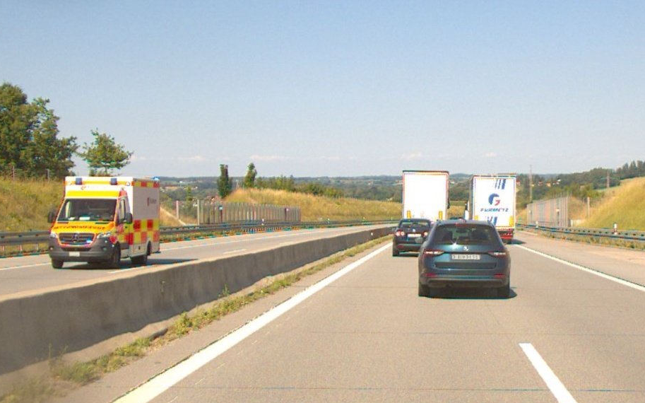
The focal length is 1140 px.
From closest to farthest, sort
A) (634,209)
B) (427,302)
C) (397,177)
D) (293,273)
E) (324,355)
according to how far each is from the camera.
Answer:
(324,355) → (427,302) → (293,273) → (397,177) → (634,209)

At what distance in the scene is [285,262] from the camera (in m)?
28.5

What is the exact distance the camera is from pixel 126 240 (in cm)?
3782

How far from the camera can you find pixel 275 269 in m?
26.6

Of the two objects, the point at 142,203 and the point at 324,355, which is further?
the point at 142,203

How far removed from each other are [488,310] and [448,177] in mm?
44535

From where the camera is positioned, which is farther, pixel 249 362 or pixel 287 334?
pixel 287 334

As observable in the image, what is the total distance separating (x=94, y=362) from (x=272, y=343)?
2881 millimetres

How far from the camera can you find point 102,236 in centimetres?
3769

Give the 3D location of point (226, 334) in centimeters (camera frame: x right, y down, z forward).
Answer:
(-124, 165, 1504)

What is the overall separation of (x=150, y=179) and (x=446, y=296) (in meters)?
20.0

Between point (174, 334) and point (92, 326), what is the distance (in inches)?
99.7

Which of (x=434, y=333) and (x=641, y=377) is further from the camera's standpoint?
(x=434, y=333)

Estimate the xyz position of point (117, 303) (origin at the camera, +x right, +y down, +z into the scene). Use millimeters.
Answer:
(-2340, 1125, 13483)

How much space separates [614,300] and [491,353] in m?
9.19

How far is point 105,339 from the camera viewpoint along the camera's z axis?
1257 cm

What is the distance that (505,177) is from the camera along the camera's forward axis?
66.6m

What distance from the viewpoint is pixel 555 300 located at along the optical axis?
828 inches

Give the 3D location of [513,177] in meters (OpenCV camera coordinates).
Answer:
(11.20, -1.32, 66.54)

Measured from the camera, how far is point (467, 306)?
778 inches

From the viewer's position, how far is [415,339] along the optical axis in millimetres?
14521

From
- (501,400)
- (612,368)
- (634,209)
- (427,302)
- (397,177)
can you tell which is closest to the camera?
(501,400)

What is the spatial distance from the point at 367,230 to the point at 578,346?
163 feet
